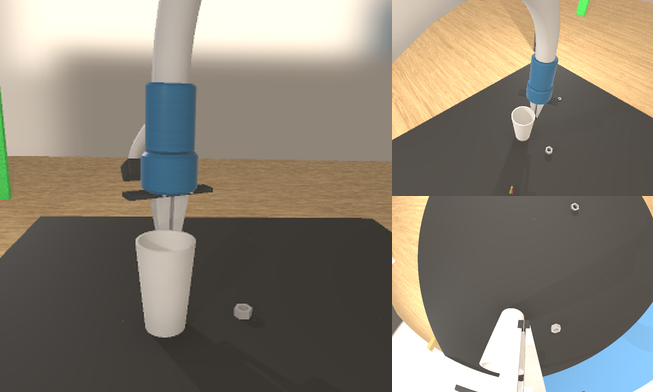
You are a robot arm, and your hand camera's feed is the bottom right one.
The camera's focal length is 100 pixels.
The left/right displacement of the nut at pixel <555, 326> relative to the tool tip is 2.6 in right.
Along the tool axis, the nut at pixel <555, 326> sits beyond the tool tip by 1.5 in.
